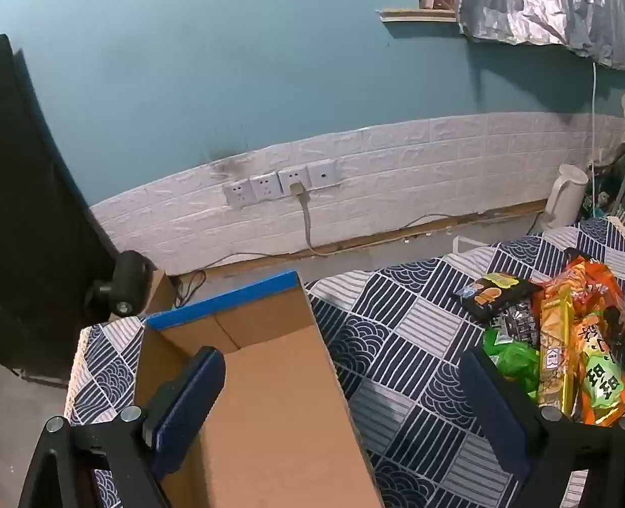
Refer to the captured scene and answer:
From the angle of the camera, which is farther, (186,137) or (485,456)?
(186,137)

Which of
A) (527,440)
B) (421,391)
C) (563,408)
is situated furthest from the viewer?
(421,391)

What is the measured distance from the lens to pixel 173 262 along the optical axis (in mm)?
1067

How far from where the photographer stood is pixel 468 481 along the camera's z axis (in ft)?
0.75

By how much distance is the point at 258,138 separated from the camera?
0.80 meters

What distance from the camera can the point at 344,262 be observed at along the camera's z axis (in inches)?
40.42

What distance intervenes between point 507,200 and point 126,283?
1378mm

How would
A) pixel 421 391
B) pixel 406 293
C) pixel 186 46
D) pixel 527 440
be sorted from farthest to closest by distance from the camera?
pixel 186 46, pixel 406 293, pixel 421 391, pixel 527 440

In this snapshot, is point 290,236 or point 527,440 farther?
point 290,236

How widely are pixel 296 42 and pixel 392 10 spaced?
248 mm

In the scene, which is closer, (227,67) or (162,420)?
(162,420)

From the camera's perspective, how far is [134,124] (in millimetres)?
715

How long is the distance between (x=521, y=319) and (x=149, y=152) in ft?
3.15

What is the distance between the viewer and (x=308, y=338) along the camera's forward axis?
42.1cm

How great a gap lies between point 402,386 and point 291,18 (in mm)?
777

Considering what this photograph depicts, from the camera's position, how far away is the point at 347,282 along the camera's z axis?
18.37 inches

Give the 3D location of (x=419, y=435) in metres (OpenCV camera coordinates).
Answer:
(0.113, 0.199, 0.282)

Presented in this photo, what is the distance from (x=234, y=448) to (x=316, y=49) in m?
0.81

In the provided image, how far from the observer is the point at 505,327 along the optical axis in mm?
343

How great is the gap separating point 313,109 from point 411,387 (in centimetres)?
69.6

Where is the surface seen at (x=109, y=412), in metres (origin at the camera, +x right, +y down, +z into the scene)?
(-0.348, 0.259, 0.384)

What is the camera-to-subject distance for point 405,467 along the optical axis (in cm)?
26.0

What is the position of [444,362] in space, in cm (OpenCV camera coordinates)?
(16.5, 13.7, 34.7)
